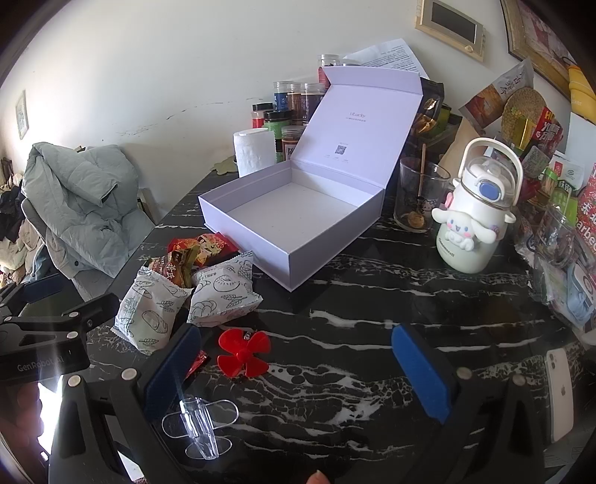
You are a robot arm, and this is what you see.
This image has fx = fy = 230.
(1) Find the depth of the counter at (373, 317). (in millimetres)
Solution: Around 243 millimetres.
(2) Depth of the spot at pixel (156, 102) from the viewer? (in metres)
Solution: About 0.565 metres from the camera.
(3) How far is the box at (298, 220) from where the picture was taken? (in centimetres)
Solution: The depth is 38.1 centimetres.
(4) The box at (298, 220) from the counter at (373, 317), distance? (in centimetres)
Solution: That's roughly 20.7 centimetres.
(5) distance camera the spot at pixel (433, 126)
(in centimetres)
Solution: Roughly 32.2 centimetres.
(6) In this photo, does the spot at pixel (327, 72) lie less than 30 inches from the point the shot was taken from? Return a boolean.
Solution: True
